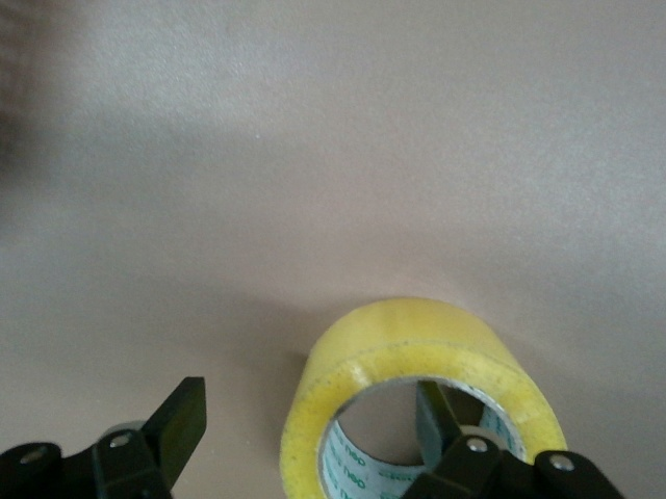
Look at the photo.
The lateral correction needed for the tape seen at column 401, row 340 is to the right.
